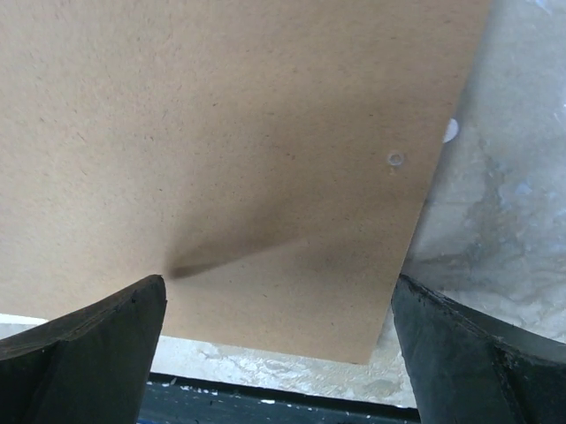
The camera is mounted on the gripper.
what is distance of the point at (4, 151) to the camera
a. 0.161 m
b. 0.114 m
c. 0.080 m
a
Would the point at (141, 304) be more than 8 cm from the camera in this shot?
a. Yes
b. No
a
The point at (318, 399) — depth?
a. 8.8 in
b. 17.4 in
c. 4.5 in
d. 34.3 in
a
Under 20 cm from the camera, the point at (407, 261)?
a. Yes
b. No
a
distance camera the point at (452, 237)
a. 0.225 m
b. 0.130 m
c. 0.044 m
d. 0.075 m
b
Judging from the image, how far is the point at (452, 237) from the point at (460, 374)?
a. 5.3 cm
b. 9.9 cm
a
